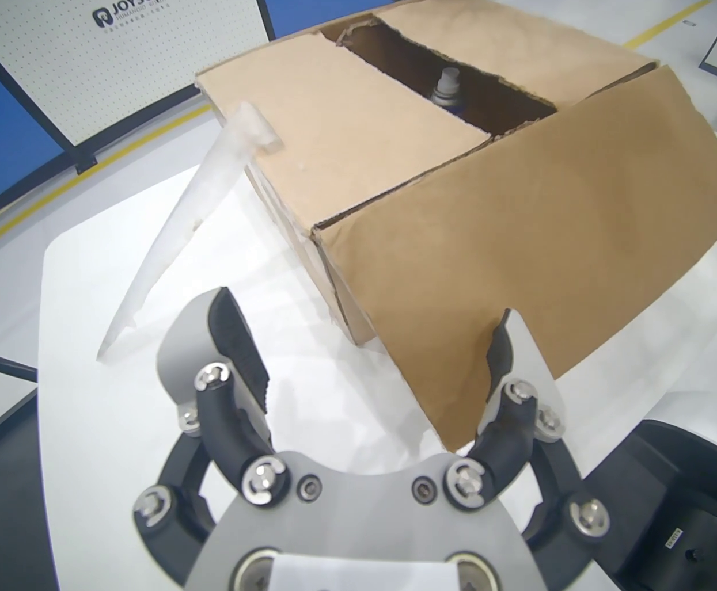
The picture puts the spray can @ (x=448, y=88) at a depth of 0.278 meters.
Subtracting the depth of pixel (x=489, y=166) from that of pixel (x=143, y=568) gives 0.062 meters.
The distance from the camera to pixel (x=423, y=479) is 0.061 meters.
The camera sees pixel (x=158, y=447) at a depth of 0.246 meters.
